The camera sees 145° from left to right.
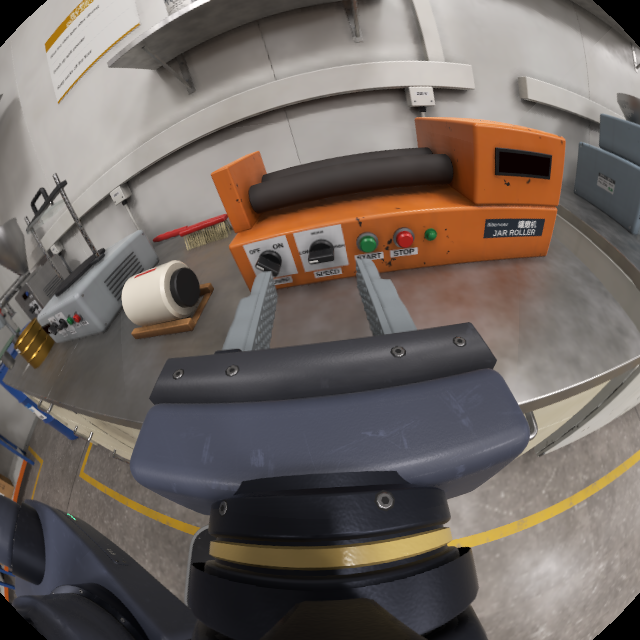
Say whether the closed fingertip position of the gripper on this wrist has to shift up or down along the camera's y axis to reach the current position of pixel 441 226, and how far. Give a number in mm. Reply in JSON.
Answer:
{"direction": "up", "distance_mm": 99}

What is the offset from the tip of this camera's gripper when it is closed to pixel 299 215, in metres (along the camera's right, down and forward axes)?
(-0.027, -0.128, 0.192)

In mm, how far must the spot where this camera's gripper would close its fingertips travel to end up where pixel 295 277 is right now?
217

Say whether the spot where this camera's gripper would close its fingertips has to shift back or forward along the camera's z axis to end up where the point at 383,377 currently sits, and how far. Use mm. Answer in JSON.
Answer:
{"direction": "back", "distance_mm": 97}

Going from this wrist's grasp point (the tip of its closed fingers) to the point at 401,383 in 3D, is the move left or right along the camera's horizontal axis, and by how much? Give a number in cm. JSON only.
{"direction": "right", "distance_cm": 2.5}

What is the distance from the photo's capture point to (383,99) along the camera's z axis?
1.650 ft

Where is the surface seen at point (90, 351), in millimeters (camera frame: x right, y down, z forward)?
(-551, 76, 429)

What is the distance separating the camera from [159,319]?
1.221 feet

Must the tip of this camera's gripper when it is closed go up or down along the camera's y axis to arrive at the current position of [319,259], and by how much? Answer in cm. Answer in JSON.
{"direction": "up", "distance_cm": 5.0}

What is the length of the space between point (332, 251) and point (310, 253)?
0.029 m

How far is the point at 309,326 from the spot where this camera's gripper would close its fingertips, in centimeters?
16.2

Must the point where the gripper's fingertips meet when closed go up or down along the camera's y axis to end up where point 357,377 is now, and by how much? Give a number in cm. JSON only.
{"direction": "down", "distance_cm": 4.2}

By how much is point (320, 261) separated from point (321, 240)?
0.029 metres

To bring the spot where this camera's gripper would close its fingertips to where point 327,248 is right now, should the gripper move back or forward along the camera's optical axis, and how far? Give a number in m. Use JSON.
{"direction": "forward", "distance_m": 0.164}

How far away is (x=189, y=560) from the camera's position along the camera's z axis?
0.510m

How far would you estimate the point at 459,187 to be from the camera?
0.298 m

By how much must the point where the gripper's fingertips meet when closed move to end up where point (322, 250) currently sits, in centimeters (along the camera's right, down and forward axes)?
(0.6, -6.4, 16.1)

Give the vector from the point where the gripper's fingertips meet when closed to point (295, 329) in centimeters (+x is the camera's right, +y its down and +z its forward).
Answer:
(-2.8, 3.9, 16.0)

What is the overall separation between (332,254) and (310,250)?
0.035 m

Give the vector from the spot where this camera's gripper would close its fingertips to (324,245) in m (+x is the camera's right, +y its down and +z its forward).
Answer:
(0.009, -0.071, 0.161)
